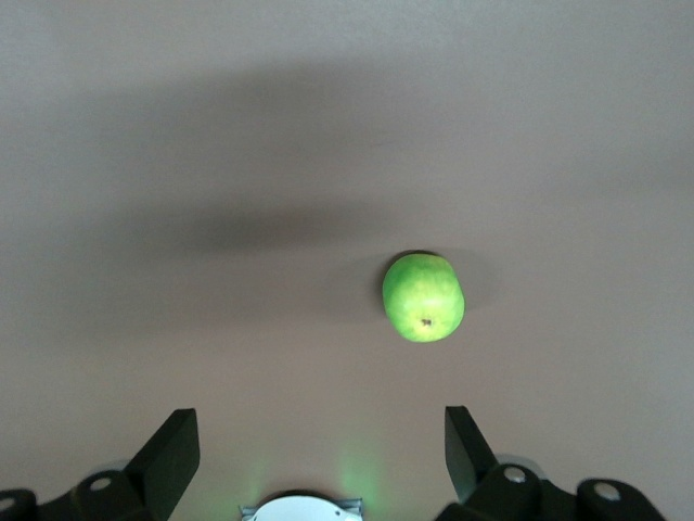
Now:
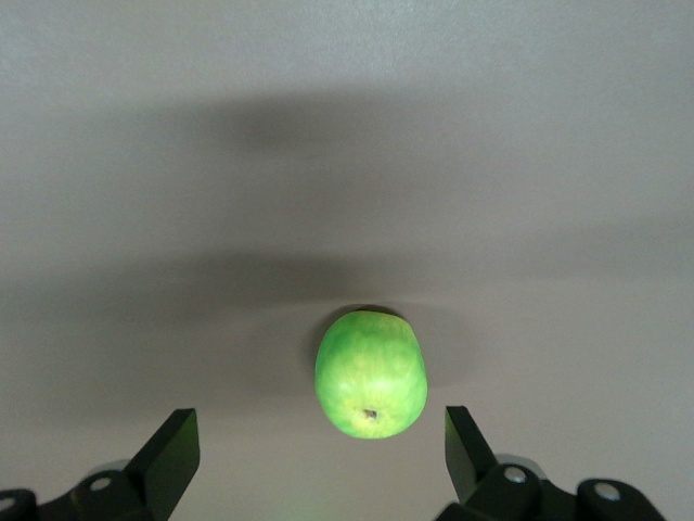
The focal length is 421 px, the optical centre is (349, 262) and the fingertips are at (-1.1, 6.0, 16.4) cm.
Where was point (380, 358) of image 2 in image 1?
[433, 282]
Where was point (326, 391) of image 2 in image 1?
[396, 307]
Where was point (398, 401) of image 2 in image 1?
[447, 311]
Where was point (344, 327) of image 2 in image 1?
[403, 265]
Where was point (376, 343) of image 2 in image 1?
[429, 273]
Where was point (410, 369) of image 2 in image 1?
[453, 290]
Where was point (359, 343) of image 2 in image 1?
[417, 274]
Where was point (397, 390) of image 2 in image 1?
[445, 304]
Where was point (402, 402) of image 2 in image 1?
[450, 311]
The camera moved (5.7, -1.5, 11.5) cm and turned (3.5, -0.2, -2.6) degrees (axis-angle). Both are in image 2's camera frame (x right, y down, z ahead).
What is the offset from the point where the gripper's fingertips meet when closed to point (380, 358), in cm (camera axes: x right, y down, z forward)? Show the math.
Match in image 1: (433, 282)
Lens distortion: small
Without the rotation = (433, 282) rotated by (-3.5, 0.2, 2.6) degrees = (433, 312)
Parallax in x = 433 − 380 = 53 px
Pixels from centre = 433 − 349 = 84 px
Depth = (focal length × move right − pixels from centre × move ahead) / parallax = (421 × 5.7 − 84 × 11.5) / 53 = (2399.7 − 966) / 53 = 1433.7 / 53 = 27.1 cm
Right of the camera = (x − centre x) × depth / focal length = (380 − 349) × 27.1 / 421 = 2.0 cm
Down from the camera = (y − centre y) × depth / focal length = (358 − 262) × 27.1 / 421 = 6.2 cm
From the fingertips = (right, down, depth) − fingertips = (2.0, 6.2, 27.1) − (-1.1, 6.0, 16.4) = (3.1, 0.2, 10.7) cm
Between the fingers? no
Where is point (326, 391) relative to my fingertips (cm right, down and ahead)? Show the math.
Match in image 1: (396, 307)
Lens distortion: small
Without the rotation = (396, 307) rotated by (-3.5, 0.2, 2.6) degrees = (395, 335)
Parallax in x = 395 − 326 = 69 px
Pixels from centre = 395 − 349 = 46 px
Depth = (focal length × move right − pixels from centre × move ahead) / parallax = (421 × 5.7 − 46 × 11.5) / 69 = (2399.7 − 529) / 69 = 1870.7 / 69 = 27.1 cm
Right of the camera = (x − centre x) × depth / focal length = (326 − 349) × 27.1 / 421 = -1.5 cm
Down from the camera = (y − centre y) × depth / focal length = (391 − 262) × 27.1 / 421 = 8.3 cm
From the fingertips = (right, down, depth) − fingertips = (-1.5, 8.3, 27.1) − (-1.1, 6.0, 16.4) = (-0.4, 2.3, 10.7) cm
Between the fingers? no
